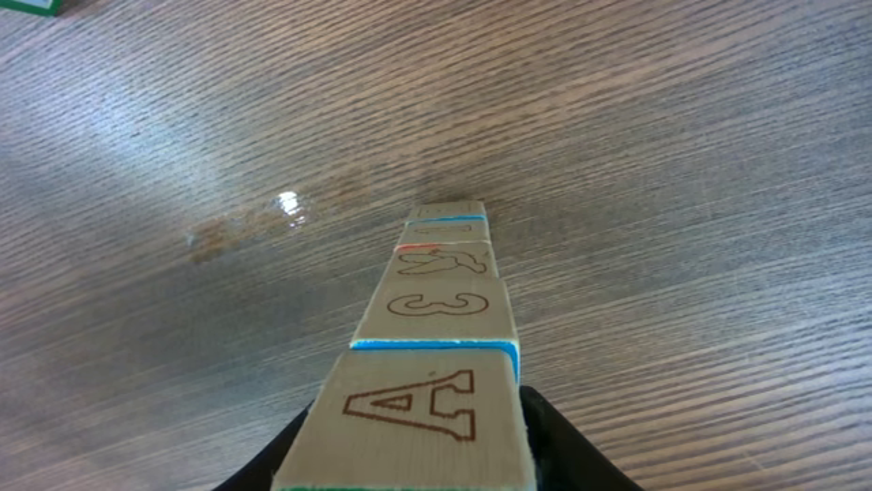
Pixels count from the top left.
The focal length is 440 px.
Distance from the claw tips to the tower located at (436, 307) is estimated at 2.4 cm.
